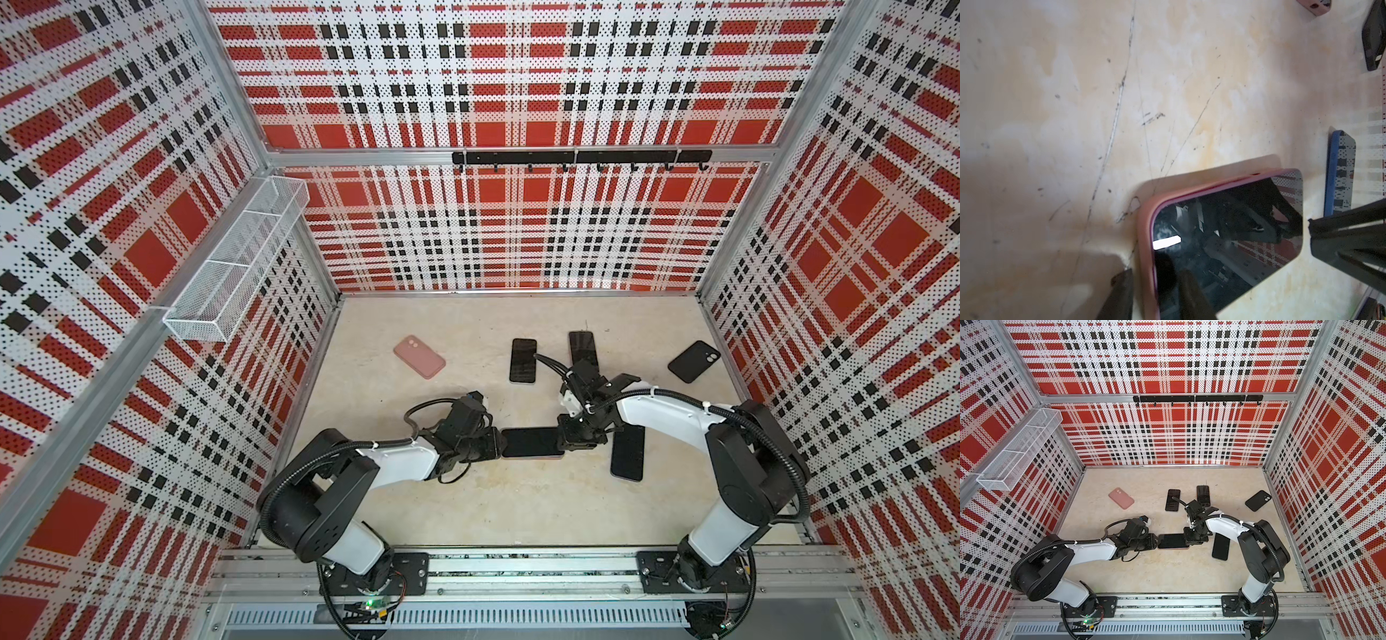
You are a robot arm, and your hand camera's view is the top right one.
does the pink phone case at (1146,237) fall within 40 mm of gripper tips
Yes

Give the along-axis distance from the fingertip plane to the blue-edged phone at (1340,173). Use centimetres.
The blue-edged phone at (1340,173): 15.3 cm.

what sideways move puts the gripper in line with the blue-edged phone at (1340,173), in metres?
Should be 0.235 m right.

